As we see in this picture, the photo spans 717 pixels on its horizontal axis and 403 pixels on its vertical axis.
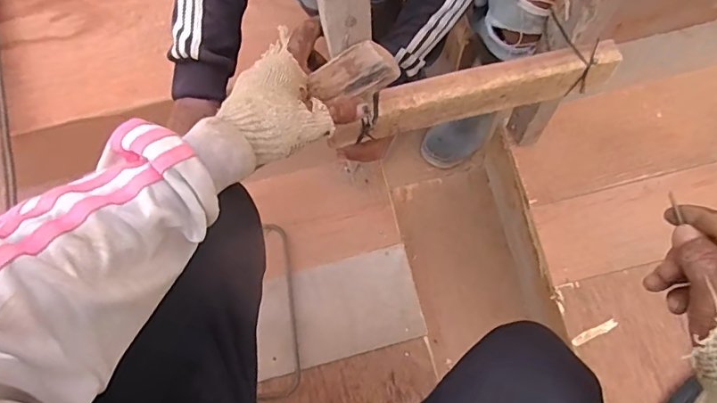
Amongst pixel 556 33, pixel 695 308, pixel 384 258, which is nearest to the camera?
pixel 695 308

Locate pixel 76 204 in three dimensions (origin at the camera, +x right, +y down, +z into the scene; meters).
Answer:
(-0.180, 0.003, 0.331)

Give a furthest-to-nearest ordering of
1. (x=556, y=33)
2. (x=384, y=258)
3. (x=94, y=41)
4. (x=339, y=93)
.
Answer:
(x=94, y=41), (x=384, y=258), (x=556, y=33), (x=339, y=93)

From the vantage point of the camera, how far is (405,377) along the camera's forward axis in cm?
71.8

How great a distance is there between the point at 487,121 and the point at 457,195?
0.157 m

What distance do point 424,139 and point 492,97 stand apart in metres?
0.469

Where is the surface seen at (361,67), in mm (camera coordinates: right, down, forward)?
(4, -117, 447)

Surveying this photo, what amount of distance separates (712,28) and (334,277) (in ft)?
3.071

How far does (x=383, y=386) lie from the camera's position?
0.718 metres

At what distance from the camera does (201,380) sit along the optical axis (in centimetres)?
44.4

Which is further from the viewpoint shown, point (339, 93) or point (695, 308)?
point (339, 93)

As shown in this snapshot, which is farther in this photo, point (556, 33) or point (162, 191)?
point (556, 33)

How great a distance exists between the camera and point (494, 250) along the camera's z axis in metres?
0.947

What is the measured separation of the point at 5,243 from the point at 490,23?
549 millimetres

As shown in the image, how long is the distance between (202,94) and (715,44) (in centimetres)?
97.7

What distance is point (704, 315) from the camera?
305mm

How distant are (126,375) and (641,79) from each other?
87.7cm

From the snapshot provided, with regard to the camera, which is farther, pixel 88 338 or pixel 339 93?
pixel 339 93

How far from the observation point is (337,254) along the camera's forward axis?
2.519 ft

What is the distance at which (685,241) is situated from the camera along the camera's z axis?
344 millimetres

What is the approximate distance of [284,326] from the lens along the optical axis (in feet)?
2.438

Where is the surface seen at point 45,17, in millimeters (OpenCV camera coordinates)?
(-567, -331, 960)

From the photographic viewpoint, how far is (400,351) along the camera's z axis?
728 millimetres
